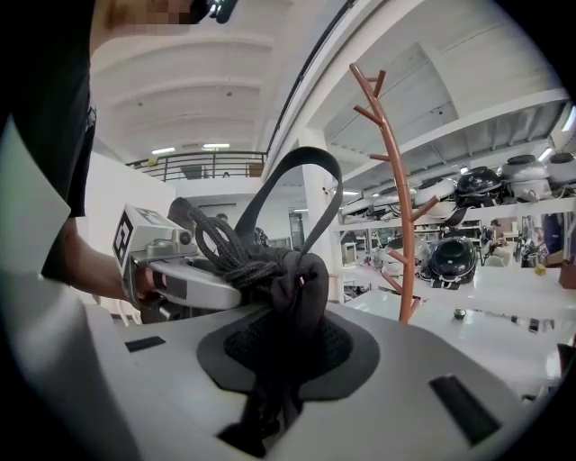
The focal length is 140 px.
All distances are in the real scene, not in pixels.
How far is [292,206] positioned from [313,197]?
3.742 m

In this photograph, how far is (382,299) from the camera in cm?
147.3

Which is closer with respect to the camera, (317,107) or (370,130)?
(317,107)

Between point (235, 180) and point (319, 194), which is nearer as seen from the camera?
point (319, 194)

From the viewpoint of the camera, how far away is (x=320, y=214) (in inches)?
58.45

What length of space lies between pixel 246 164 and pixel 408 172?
171.88 inches

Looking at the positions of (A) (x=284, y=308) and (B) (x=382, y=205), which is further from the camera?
(B) (x=382, y=205)

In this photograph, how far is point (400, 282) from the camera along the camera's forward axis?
0.798 m

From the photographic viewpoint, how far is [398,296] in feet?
4.514

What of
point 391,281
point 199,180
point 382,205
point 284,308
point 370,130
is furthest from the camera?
point 199,180

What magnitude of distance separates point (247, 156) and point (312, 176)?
3.761 meters

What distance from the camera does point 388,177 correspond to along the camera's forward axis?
48.64 inches

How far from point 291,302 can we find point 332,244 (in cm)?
156.7

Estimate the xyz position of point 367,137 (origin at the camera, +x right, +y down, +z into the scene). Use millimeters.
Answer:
(1533, -1833, 2059)

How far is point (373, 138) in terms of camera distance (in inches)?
81.43

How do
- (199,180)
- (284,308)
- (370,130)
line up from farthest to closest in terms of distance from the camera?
(199,180)
(370,130)
(284,308)

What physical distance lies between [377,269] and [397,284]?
0.933 m

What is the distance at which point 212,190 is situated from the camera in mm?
3706

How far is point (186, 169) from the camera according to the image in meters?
3.443

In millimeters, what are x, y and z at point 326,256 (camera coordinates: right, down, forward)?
(459, 268, 1554)

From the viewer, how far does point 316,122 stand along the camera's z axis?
142.7 cm

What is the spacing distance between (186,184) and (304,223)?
14.338ft

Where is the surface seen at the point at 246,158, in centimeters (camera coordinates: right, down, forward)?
(-136.8, -248.8, 411.7)
